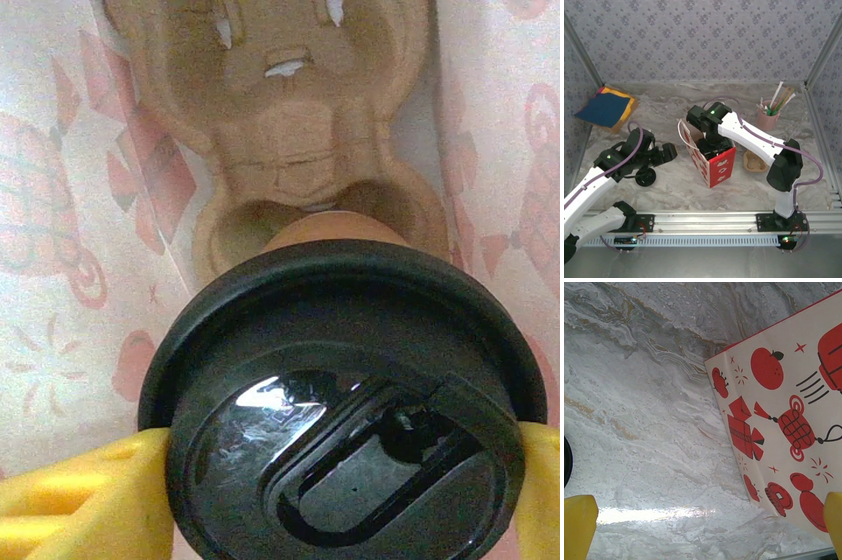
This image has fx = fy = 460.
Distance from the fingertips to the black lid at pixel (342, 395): 2.4 centimeters.
